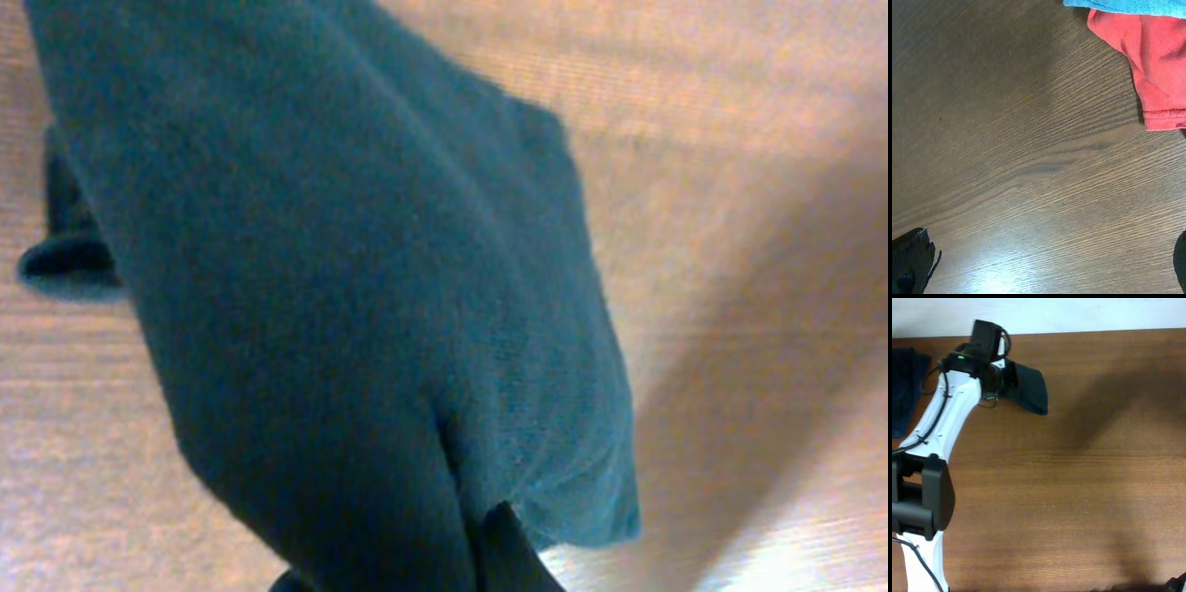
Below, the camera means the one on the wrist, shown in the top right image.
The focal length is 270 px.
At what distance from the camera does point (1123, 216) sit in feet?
0.77

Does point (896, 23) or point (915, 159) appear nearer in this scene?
point (896, 23)

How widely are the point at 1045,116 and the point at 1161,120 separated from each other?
9.9cm

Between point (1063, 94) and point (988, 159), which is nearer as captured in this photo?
point (1063, 94)

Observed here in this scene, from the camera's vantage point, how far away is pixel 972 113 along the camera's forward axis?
272 mm

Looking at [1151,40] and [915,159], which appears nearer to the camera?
[1151,40]

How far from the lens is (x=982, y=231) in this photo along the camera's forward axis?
30.5cm

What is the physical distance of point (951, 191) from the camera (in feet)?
1.01

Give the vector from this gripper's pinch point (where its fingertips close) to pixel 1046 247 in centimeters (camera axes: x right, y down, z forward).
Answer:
(0.3, 7.0, 18.1)

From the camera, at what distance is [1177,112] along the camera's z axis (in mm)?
189

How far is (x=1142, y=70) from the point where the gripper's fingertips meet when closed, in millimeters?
147

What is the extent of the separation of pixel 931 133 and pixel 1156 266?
0.869ft

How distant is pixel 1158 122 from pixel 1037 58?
11.5 centimetres

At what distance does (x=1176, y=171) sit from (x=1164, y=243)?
6.7 centimetres

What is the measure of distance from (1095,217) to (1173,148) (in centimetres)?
9.4

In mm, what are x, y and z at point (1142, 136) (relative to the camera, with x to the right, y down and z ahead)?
(85, -9, 212)

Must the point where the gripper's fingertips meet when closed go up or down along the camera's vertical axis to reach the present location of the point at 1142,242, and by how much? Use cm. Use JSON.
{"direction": "down", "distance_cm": 5.1}

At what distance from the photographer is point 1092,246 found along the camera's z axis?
0.26 meters

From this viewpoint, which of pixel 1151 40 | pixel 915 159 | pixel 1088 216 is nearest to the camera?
pixel 1151 40

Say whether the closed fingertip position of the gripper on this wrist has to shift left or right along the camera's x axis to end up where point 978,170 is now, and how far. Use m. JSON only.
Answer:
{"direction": "left", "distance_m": 0.068}

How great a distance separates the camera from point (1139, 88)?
200 millimetres

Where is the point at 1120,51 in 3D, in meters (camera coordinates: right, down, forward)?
(0.061, -0.070, 0.192)

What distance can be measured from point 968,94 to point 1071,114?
0.11 meters

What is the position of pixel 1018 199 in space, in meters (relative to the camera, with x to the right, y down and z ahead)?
(-0.020, 0.054, 0.275)

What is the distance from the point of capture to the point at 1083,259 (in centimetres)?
26.2

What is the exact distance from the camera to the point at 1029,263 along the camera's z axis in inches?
11.41

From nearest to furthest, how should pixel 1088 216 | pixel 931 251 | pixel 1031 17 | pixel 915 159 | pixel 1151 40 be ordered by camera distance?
pixel 931 251, pixel 1151 40, pixel 1031 17, pixel 1088 216, pixel 915 159
